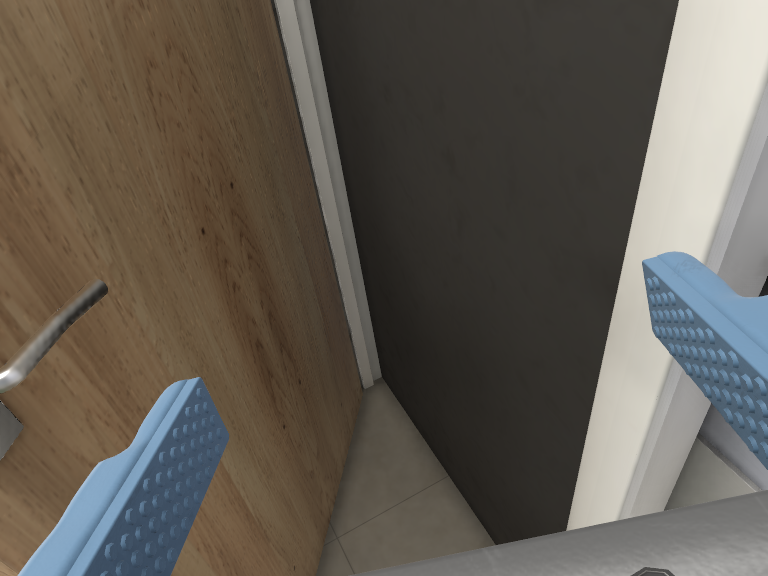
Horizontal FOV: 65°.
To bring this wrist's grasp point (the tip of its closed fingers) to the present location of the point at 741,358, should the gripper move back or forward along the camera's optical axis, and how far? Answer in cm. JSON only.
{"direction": "back", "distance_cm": 5.3}

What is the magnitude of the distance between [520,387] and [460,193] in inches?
11.18

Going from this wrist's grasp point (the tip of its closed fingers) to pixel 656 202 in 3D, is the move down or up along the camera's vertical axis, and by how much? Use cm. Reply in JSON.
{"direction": "up", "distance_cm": 6.0}

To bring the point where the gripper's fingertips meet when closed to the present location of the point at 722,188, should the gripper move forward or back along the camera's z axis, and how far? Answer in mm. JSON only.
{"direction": "forward", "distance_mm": 113}

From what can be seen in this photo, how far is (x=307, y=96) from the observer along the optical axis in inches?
41.47

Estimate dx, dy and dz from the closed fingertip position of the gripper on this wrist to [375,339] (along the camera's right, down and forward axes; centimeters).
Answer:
(-3.1, 11.4, 138.4)

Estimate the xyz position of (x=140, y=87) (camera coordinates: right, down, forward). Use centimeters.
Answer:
(-24.8, -20.5, 61.8)

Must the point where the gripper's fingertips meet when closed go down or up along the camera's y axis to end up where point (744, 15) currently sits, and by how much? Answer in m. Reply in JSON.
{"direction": "up", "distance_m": 0.118}

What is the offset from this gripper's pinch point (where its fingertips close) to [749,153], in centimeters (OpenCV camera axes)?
(14.3, -7.3, 10.1)

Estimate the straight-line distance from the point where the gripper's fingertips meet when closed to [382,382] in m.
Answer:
1.506

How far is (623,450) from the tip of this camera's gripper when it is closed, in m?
0.336

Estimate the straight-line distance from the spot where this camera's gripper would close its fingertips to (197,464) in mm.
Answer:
59

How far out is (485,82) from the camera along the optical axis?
2.005 ft

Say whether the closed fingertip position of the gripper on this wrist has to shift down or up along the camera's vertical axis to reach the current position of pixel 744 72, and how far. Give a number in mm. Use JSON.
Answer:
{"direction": "up", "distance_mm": 100}

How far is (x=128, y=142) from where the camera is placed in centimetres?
60.4

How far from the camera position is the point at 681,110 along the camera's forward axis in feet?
0.881

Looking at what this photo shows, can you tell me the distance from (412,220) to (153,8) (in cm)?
47.0

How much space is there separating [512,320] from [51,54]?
570 millimetres

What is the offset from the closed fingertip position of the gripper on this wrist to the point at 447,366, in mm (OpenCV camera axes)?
(106, 125, 944)

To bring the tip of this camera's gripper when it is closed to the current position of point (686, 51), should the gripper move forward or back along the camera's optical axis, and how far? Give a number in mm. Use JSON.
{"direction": "forward", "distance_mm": 104}
